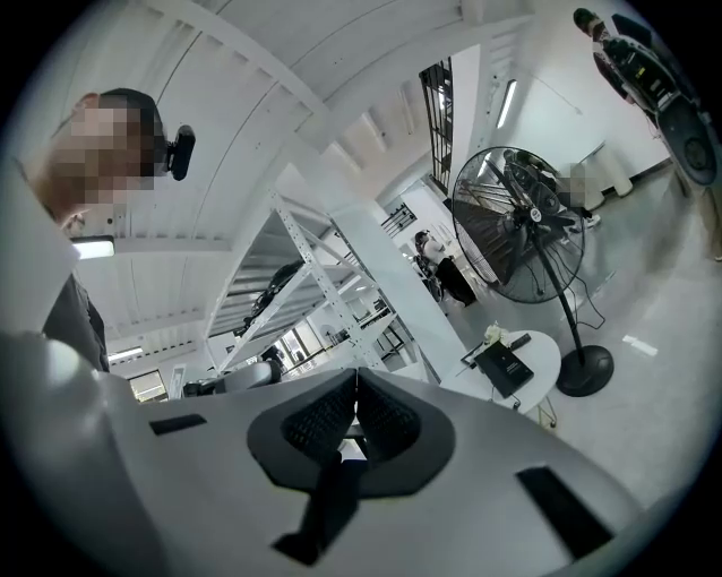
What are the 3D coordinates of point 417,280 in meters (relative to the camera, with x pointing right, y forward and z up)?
(0.348, 1.031, 0.052)

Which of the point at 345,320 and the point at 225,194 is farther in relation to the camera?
the point at 225,194

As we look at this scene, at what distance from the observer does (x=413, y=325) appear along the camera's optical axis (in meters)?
1.04

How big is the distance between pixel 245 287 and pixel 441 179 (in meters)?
6.46

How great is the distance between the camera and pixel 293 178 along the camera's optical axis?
4.585ft

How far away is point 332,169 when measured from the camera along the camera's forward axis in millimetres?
1165

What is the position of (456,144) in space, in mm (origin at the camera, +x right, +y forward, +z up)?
(1974, 2597, 2971)

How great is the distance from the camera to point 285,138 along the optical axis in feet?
4.12

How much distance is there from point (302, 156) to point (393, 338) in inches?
122.04

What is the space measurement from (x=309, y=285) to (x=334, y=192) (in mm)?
723

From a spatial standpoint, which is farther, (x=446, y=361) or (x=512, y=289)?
(x=446, y=361)

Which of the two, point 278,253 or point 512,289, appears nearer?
point 512,289

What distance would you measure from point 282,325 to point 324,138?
178.8cm

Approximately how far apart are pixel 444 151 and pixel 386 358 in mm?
5360

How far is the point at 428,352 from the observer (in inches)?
40.09

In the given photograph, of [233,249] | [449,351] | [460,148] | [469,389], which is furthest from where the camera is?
[460,148]

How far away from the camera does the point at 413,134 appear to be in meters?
4.90

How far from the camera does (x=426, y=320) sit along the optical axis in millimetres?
1020

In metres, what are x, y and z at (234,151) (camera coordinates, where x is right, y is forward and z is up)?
(-1.124, 1.052, 1.218)

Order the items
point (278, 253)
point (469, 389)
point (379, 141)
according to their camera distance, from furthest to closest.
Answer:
1. point (379, 141)
2. point (278, 253)
3. point (469, 389)

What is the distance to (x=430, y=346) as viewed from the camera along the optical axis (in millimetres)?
1014

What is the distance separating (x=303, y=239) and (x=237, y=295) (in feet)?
3.38

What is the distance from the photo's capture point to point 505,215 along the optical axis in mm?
658
